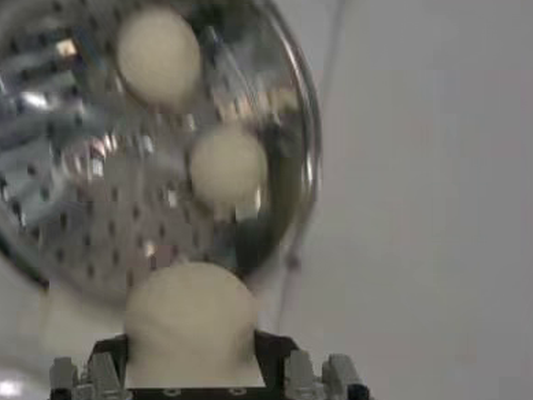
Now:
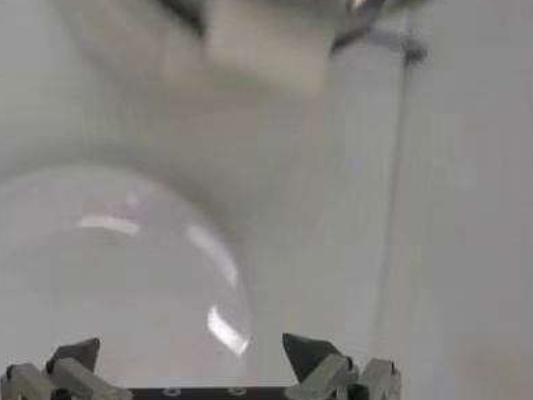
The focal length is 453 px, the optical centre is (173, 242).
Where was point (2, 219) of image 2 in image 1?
out of view
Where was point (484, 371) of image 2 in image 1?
out of view
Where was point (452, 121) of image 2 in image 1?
[314, 325]
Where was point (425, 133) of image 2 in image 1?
[294, 328]
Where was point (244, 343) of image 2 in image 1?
out of view
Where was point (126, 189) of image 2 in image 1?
out of view
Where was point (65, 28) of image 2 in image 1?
out of view
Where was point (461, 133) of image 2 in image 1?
[318, 338]
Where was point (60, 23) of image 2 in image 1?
out of view
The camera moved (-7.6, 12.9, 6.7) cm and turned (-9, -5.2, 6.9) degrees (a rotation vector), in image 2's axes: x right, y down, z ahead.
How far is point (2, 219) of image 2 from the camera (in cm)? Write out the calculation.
In image 1: out of view, so can't triangulate
Estimated depth ≈ 37.9 cm
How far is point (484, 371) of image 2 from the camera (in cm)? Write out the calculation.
In image 1: out of view, so can't triangulate
Estimated depth ≈ 44.4 cm
